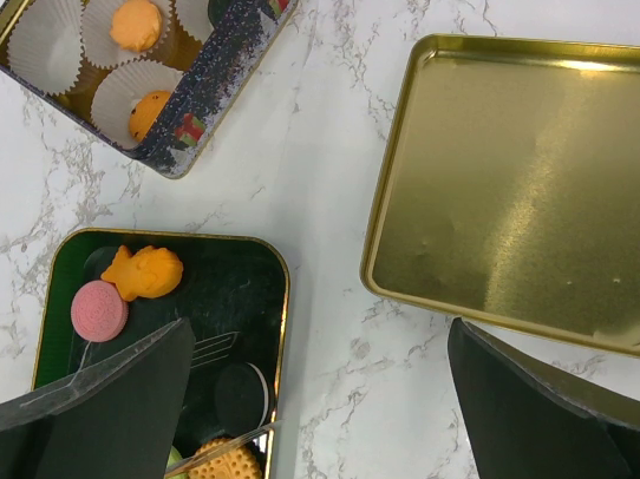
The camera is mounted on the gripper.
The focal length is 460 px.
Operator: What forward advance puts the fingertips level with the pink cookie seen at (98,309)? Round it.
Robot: 4 in
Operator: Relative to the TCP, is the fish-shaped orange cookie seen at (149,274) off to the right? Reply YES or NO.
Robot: NO
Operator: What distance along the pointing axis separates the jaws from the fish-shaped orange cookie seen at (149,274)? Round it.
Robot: 5 in
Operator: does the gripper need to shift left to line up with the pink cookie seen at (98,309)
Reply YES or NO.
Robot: YES
